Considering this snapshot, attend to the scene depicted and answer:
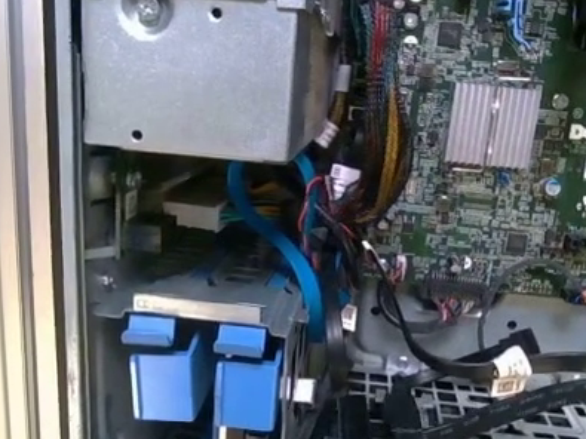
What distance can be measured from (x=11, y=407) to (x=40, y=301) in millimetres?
83

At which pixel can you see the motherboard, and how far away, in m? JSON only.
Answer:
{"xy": [519, 174], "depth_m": 0.305}

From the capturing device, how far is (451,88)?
29.9 centimetres

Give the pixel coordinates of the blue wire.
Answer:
(284, 246)

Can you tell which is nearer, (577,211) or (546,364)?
(546,364)

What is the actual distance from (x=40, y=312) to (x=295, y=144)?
27.0cm

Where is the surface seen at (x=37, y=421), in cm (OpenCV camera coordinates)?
(-17.6, 14.0, 40.9)

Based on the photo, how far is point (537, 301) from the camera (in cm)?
33.2

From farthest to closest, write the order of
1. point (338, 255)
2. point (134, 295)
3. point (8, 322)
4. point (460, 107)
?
point (8, 322), point (460, 107), point (338, 255), point (134, 295)

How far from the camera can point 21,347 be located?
0.391 meters

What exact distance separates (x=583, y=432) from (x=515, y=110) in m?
0.173

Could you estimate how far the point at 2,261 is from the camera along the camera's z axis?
379 mm

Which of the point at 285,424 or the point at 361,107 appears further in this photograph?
the point at 361,107

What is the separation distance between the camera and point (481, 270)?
32.0 cm

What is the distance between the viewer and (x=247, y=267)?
9.38 inches

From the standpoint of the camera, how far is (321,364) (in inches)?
10.58

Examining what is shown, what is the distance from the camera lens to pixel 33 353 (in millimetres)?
392

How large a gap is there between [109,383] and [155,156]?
8.9 centimetres

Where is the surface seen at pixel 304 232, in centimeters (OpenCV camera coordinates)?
(0.5, 0.5, 23.6)
